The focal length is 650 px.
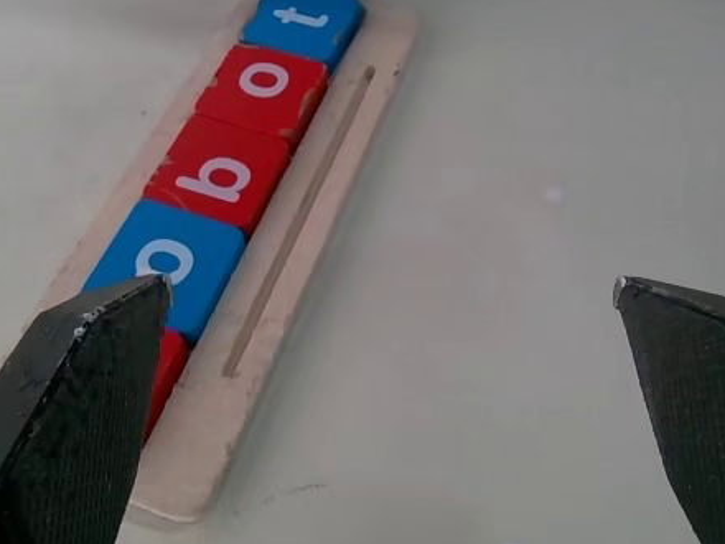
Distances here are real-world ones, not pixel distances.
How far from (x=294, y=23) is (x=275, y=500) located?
14.1 cm

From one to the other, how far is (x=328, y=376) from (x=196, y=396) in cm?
3.0

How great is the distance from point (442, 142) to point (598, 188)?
0.148ft

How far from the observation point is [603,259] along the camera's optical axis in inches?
6.70

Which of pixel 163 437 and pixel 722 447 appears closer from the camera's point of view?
pixel 722 447

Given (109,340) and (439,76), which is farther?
(439,76)

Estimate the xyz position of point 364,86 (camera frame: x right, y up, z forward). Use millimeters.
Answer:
(1, 56, 196)

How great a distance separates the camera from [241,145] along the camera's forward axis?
0.177 meters

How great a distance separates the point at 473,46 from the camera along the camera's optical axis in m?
0.207

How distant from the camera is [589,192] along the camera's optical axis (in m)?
0.181

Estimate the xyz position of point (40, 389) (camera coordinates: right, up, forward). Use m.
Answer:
(-0.032, -0.012, 0.064)

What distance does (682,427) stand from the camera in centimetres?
8.5

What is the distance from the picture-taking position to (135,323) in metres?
0.086

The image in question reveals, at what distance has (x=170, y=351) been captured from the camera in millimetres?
145

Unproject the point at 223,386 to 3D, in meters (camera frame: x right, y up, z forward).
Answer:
(-0.031, -0.026, 0.146)

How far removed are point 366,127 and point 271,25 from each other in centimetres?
4.8

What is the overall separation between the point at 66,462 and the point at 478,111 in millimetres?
159

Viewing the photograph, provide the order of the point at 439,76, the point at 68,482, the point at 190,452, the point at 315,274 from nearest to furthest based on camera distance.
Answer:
1. the point at 68,482
2. the point at 190,452
3. the point at 315,274
4. the point at 439,76

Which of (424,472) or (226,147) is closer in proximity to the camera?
(424,472)

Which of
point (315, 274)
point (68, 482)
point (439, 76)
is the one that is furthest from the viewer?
point (439, 76)

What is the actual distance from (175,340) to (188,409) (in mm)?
16

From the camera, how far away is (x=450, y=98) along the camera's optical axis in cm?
19.6

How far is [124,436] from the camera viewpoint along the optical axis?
0.081 metres
